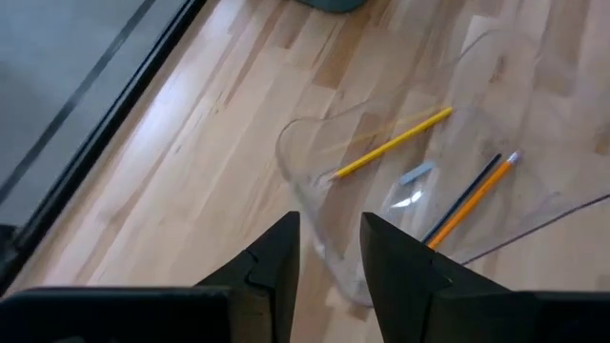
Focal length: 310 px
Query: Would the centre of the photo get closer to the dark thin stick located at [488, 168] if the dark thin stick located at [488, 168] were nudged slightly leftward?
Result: Yes
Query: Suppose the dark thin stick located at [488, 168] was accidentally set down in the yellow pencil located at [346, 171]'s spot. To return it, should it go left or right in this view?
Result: Right
